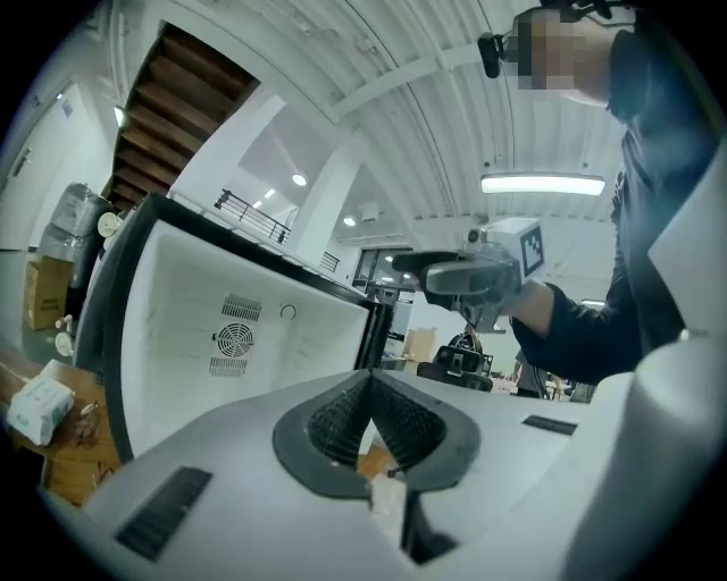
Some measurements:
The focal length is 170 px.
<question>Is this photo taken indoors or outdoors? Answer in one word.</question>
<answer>Indoors</answer>
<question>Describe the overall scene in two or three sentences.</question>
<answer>An indoor space with a white ceiling is seen through a fisheye lens, with a dark-edged white box-like compartment open on the left. On the right, a person in dark clothing with a blurred face holds up a device bearing a black-and-white marker. Dark gripper jaws are in the foreground, and a wooden staircase rises at the upper left.</answer>
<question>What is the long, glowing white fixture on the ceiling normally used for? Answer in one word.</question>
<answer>Lighting</answer>
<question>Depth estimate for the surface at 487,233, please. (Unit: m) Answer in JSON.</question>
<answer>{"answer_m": 0.198}</answer>
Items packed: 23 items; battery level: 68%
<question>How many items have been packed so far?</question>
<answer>23 items</answer>
